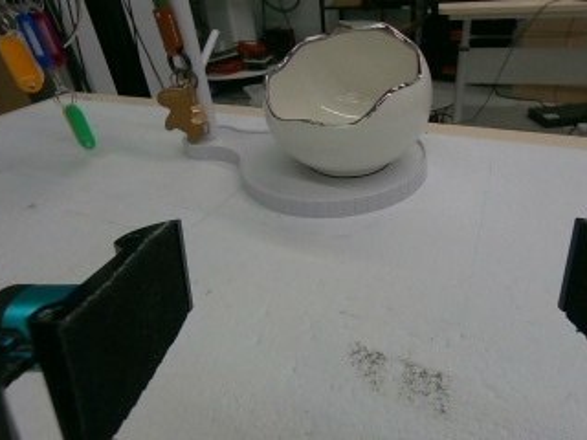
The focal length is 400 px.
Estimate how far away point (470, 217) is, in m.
0.293
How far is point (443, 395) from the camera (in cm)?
18.1
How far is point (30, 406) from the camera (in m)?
0.189
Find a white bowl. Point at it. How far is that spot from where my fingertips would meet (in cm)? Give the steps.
Where the fingertips would meet: at (363, 242), depth ≈ 11.2 cm
White bowl: at (349, 85), depth ≈ 35.8 cm
Forward = object depth - fingertip depth = 35.8 - 11.2 = 24.6 cm
Right of the fingertips ≈ 0.7 cm
Down from the fingertips ≈ -12.7 cm
Straight-line distance = √(forward² + right² + down²) = √(24.6² + 0.7² + (-12.7)²) = 27.7 cm
